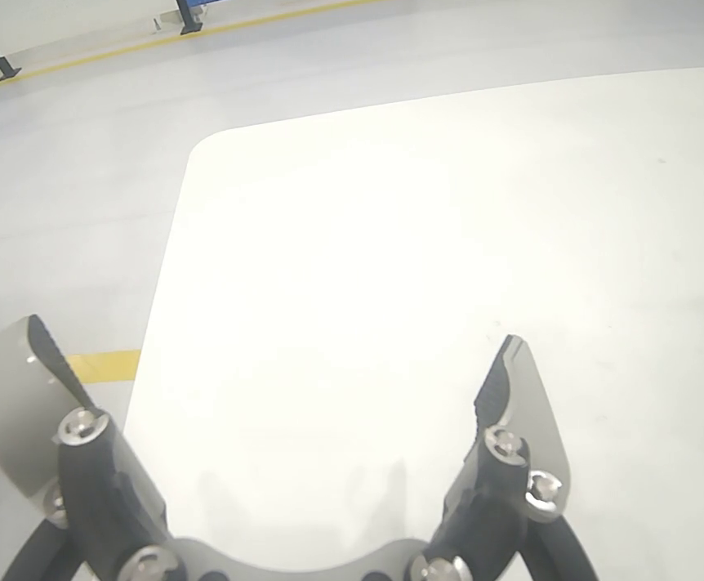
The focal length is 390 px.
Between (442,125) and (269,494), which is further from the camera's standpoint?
(442,125)

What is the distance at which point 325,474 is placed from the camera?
256 mm

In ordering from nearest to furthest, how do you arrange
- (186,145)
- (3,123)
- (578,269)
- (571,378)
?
(571,378) < (578,269) < (186,145) < (3,123)

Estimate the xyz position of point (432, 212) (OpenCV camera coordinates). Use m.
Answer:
(0.079, -0.077, 0.409)

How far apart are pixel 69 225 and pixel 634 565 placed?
74.80 inches

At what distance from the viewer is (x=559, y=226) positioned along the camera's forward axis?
38.5 centimetres

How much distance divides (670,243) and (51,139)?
2.598 meters

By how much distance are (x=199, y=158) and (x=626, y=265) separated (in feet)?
1.582

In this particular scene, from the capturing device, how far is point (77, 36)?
2618 millimetres

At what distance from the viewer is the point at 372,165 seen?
1.524 feet

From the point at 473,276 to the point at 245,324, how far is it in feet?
0.665

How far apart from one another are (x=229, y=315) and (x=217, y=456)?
12.6 cm

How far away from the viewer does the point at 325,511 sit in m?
0.242

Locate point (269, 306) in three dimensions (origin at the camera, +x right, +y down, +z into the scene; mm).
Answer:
(-73, 14, 347)

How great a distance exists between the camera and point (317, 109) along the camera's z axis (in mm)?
1845

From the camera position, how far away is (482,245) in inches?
14.83

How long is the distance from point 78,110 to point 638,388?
2.780 m

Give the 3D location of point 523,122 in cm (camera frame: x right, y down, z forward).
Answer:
(20.0, -19.6, 49.4)

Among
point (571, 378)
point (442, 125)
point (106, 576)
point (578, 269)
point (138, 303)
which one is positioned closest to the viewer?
point (106, 576)

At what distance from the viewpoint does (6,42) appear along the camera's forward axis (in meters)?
2.547

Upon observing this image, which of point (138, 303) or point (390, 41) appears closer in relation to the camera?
point (138, 303)

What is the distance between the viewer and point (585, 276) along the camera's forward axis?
1.143 ft

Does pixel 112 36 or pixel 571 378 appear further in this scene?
pixel 112 36
